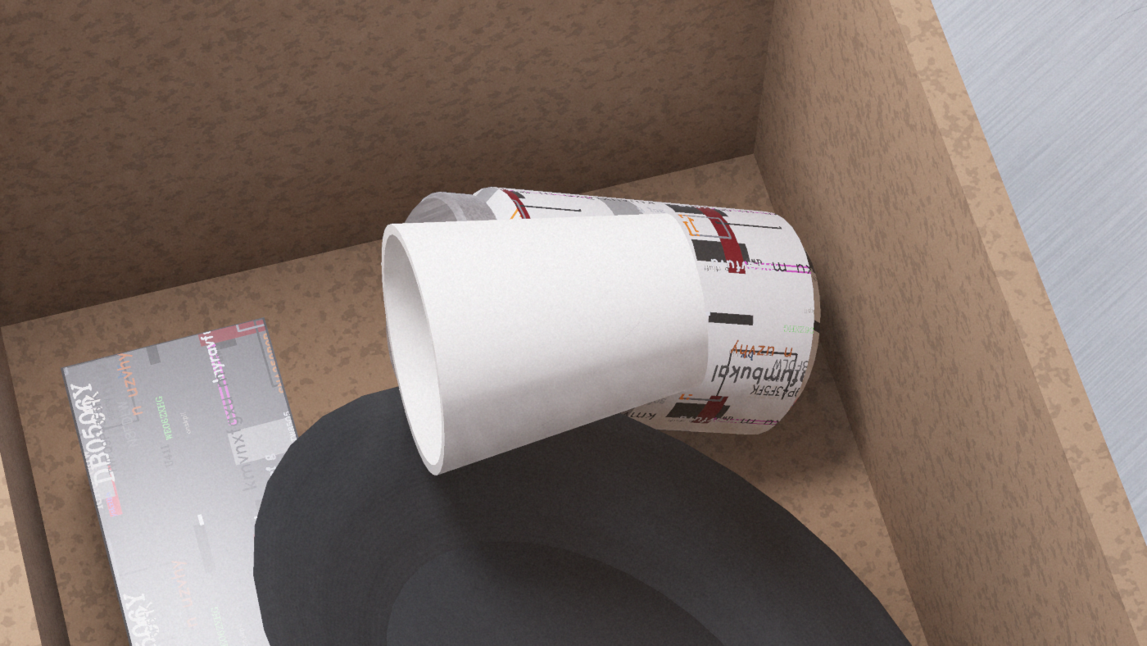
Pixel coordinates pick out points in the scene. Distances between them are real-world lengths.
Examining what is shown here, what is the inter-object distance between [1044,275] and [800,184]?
0.345ft

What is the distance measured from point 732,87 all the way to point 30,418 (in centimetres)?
26.9

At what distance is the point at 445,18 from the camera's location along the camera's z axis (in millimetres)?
1020

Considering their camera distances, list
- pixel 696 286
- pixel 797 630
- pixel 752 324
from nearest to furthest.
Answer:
pixel 696 286
pixel 797 630
pixel 752 324

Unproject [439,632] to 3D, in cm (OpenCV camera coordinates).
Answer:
(-3.8, 8.8, 90.6)

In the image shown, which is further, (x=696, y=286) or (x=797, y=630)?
(x=797, y=630)

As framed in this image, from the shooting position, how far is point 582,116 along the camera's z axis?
3.601ft

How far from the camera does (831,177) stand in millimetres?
1045

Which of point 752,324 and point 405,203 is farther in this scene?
point 405,203

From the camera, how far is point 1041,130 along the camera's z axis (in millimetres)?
1164

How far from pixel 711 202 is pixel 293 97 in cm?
17.9

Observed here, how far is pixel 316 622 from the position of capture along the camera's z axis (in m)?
0.869

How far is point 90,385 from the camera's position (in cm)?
101.8

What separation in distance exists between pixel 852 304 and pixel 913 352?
0.222 feet

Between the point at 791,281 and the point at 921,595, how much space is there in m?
0.114

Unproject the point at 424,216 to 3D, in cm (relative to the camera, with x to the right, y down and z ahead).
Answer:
(-4.8, -3.4, 103.2)

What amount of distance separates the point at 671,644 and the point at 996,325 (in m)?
0.143

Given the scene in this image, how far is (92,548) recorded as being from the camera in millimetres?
1074

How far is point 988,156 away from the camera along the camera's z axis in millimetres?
901

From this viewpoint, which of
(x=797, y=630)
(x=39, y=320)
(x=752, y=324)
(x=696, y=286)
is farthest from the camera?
(x=39, y=320)

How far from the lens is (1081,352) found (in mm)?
1121

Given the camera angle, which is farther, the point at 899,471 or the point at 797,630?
the point at 899,471

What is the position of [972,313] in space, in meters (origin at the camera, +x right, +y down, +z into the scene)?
(0.115, -0.003, 0.915)
